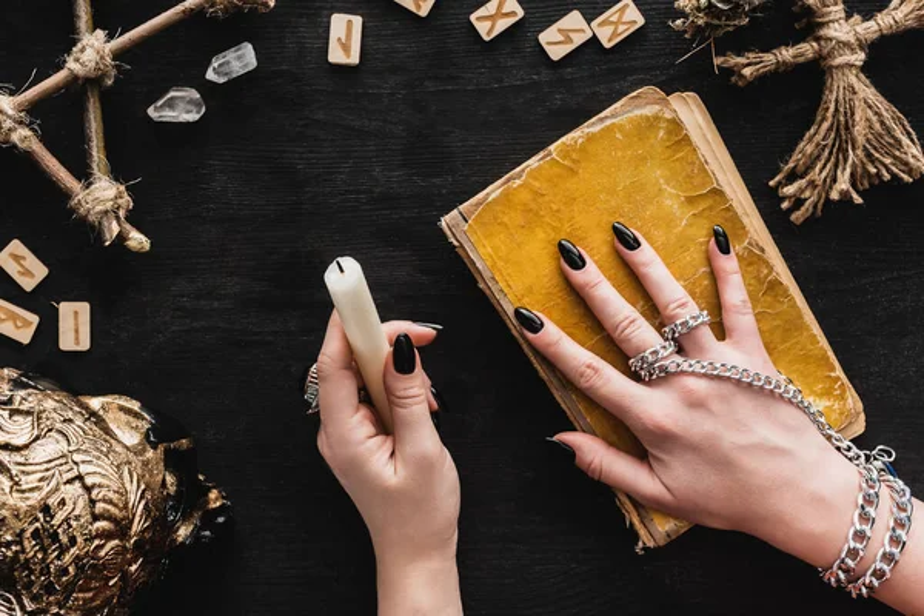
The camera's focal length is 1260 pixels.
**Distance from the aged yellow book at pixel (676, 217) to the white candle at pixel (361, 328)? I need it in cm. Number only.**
18.7

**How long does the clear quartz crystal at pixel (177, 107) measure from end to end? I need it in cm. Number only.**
2.9

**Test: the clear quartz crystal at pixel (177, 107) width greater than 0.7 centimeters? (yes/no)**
yes

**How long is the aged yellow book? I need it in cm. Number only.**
21.5

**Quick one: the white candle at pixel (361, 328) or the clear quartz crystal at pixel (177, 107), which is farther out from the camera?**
clear quartz crystal

